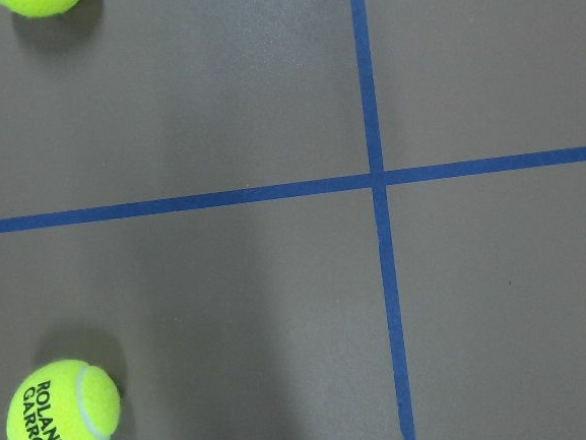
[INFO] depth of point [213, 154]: 34 cm
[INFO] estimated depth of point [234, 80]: 34 cm
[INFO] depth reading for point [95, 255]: 34 cm
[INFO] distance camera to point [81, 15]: 34 cm
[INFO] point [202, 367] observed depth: 35 cm
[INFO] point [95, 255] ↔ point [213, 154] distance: 12 cm
